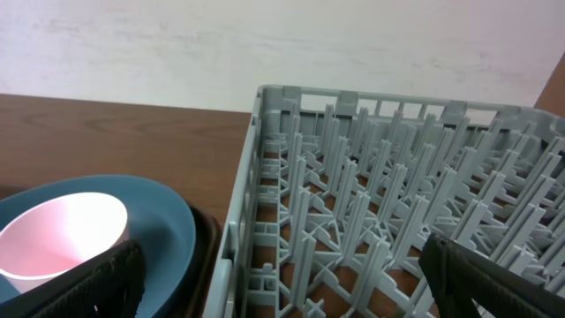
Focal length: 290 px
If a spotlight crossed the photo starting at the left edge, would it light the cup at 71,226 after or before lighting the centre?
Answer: Before
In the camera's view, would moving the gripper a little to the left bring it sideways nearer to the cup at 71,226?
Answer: Yes
